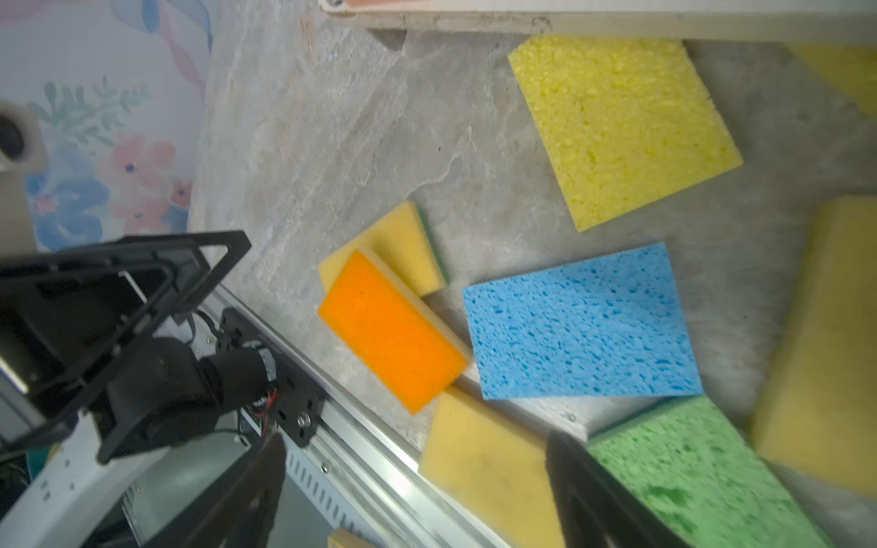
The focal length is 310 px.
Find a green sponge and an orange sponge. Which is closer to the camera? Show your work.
Green sponge: at (680, 457), depth ≈ 16.3 cm
Orange sponge: at (376, 314), depth ≈ 23.6 cm
Depths: 16.3 < 23.6
Answer: green sponge
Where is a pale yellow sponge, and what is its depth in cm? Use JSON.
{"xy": [635, 134], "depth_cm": 17.2}
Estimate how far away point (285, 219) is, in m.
0.353
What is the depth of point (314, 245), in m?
0.329
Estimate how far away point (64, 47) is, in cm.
35.7
